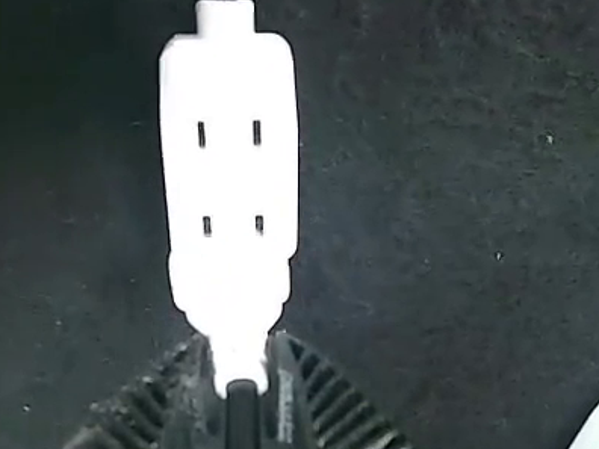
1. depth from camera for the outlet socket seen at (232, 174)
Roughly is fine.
13 cm.
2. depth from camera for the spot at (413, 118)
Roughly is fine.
17 cm.
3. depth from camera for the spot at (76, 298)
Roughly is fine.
18 cm.
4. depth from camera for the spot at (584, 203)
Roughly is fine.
18 cm.
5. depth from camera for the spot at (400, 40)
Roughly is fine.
16 cm.
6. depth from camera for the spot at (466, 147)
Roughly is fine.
17 cm.
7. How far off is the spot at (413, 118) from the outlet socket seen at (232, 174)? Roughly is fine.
6 cm.
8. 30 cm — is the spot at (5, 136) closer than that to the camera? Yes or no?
Yes.
